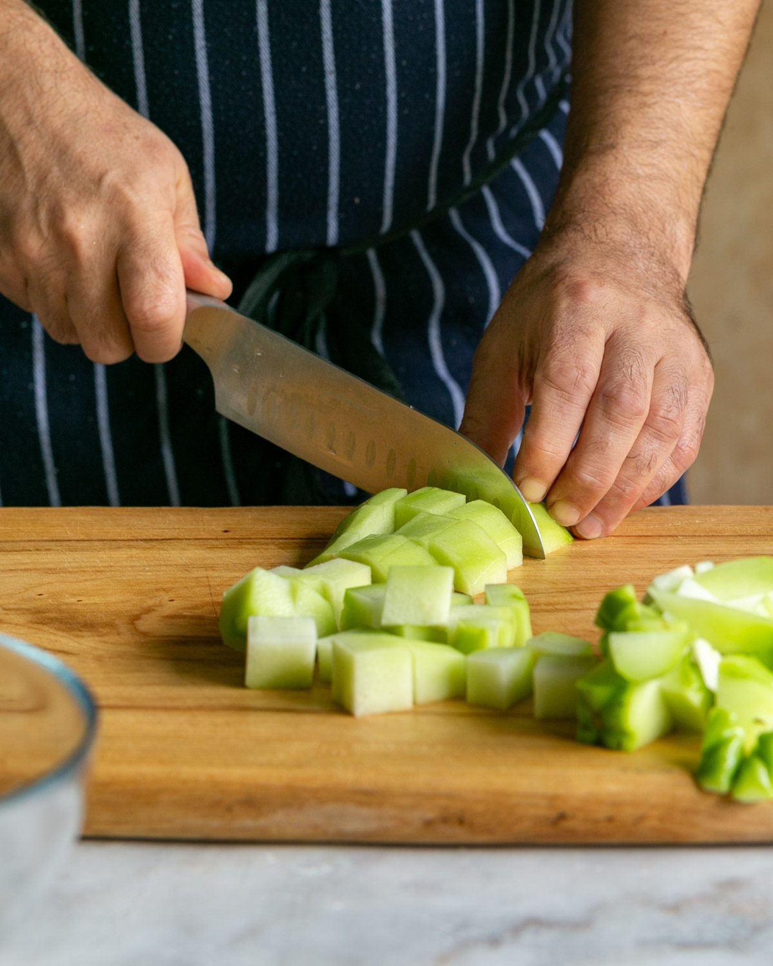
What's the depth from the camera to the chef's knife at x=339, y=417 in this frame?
The chef's knife at x=339, y=417 sits about 77.2 centimeters away.
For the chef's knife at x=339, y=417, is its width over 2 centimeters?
yes
